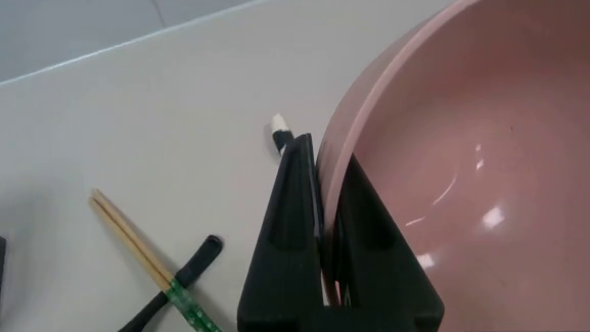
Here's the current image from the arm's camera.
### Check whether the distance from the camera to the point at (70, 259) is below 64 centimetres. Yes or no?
yes

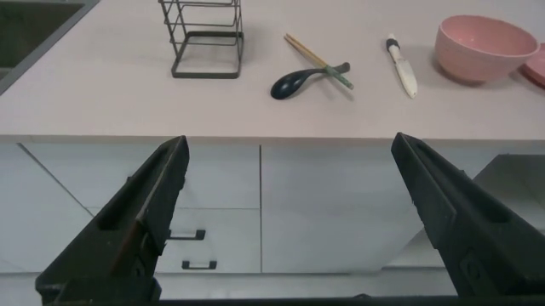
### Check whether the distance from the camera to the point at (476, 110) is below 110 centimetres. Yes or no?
yes

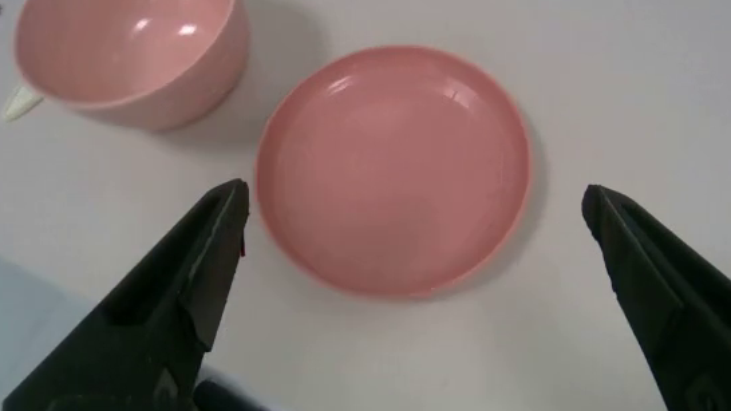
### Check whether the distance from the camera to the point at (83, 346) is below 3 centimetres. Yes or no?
no

